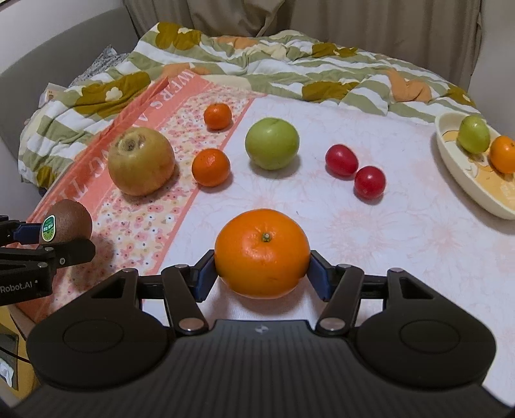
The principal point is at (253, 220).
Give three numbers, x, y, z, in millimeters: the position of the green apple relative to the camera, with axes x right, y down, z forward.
(11, -50, 215)
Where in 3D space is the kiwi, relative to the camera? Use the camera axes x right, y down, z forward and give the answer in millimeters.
(-146, 16, 141)
